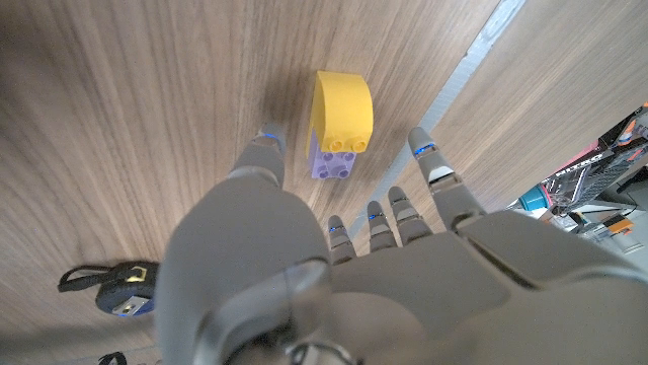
Query: Which has the larger depth value, point (102, 230) or the legos seen at (339, 125)?
Result: point (102, 230)
Query: How much distance separates the camera from the tape measure?
Result: approximately 23.2 cm
